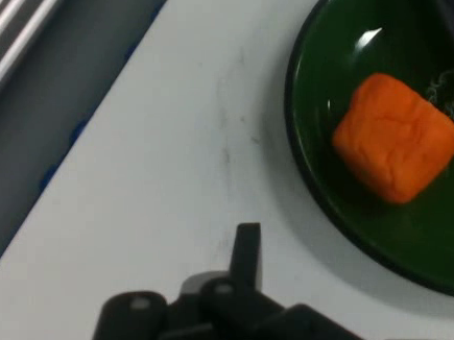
How wide is the orange chunk at 395,140 from the gripper's point of view, in millimetres?
Answer: 58
